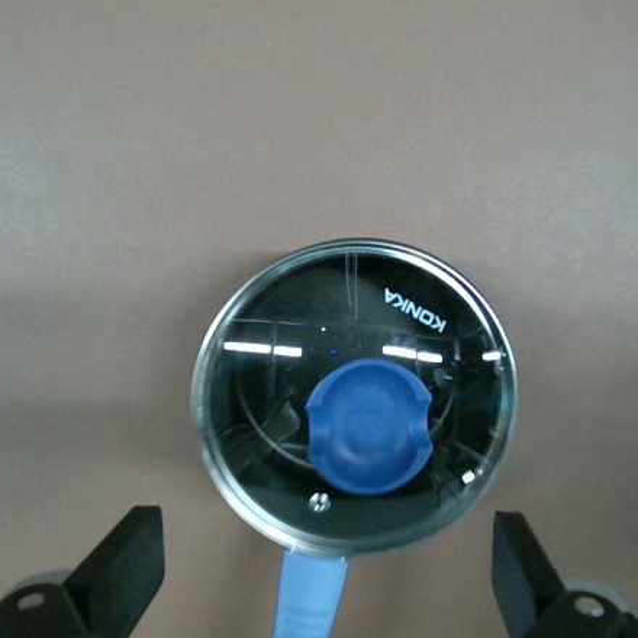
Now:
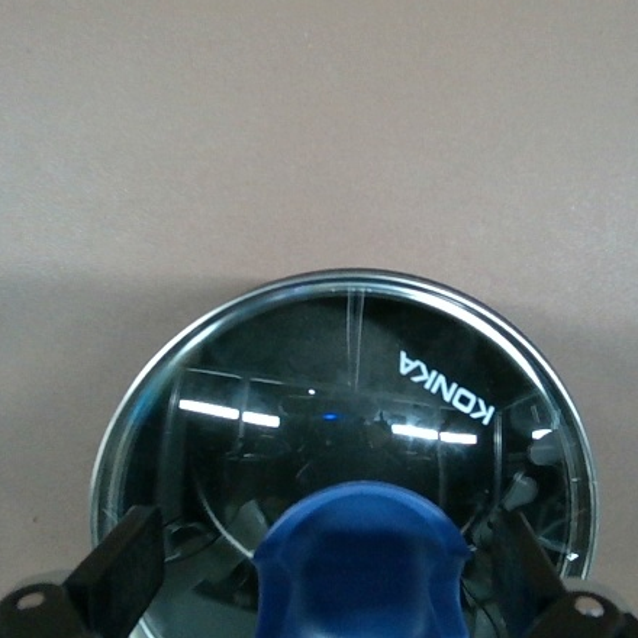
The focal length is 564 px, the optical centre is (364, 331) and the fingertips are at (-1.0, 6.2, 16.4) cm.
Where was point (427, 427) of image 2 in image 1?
[406, 345]
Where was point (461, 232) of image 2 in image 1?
[424, 211]
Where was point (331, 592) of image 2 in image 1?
[350, 428]
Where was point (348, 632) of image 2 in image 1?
[362, 450]
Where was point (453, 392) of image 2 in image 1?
[419, 312]
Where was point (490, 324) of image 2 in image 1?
[444, 271]
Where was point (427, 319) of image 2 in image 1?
[401, 269]
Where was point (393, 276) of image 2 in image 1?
[377, 241]
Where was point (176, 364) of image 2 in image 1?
[232, 316]
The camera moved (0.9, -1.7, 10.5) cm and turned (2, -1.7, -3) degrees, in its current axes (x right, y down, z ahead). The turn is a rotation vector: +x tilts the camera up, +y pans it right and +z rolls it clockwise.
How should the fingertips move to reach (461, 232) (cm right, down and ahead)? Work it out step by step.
Same point in image 1: (424, 211)
Lens distortion: small, but the point shifts too little to triangulate reliably
Depth ≈ 27.0 cm
Right of the camera = (x - centre x) × depth / focal length = (461 - 364) × 27.0 / 564 = 4.6 cm
Down from the camera = (y - centre y) × depth / focal length = (232 - 331) × 27.0 / 564 = -4.7 cm
From the fingertips = (right, down, depth) - fingertips = (4.6, -4.7, 27.0) - (-1.0, 6.2, 16.4) = (5.6, -10.9, 10.6) cm
If I closed now, would that point be between the fingertips? no
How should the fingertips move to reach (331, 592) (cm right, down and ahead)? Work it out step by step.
Same point in image 1: (350, 428)
Lens distortion: small
Without the rotation = (350, 428) rotated by (-2, 1.7, 3) degrees = (361, 448)
Parallax in y = 448 - 592 = -144 px
Pixels from centre = 448 - 331 = 117 px
Depth = (focal length × move down - pixels from centre × move ahead) / parallax = (564 × (-1.7) - 117 × 10.5) / (-144) = (-958.8 - 1228.5) / (-144) = -2187.3 / (-144) = 15.2 cm
Right of the camera = (x - centre x) × depth / focal length = (331 - 364) × 15.2 / 564 = -0.9 cm
Down from the camera = (y - centre y) × depth / focal length = (592 - 331) × 15.2 / 564 = 7.0 cm
From the fingertips = (right, down, depth) - fingertips = (-0.9, 7.0, 15.2) - (-1.0, 6.2, 16.4) = (0.1, 0.8, -1.2) cm
If I closed now, would that point be between the fingertips? yes
